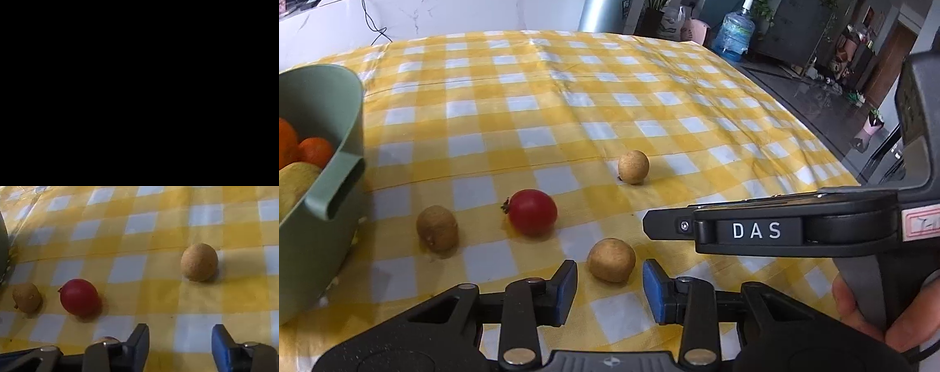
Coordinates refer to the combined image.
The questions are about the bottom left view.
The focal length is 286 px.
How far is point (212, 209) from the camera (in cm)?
25.4
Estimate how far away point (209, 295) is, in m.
0.197
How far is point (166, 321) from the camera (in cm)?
19.2
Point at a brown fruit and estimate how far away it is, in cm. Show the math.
Position in the image: (199, 262)
Opposite edges: (199, 243), (199, 282)
Span in the image = 282 - 243 = 39 px
Real span ~ 2.8 cm
Depth = focal length * real span / span in the image = 286 * 2.8 / 39 = 20.5 cm
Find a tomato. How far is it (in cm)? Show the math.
Position in the image: (81, 298)
Opposite edges: (67, 281), (94, 318)
Span in the image = sqrt((94 - 67)**2 + (318 - 281)**2) = 46 px
Real span ~ 3.4 cm
Depth = focal length * real span / span in the image = 286 * 3.4 / 46 = 21.1 cm
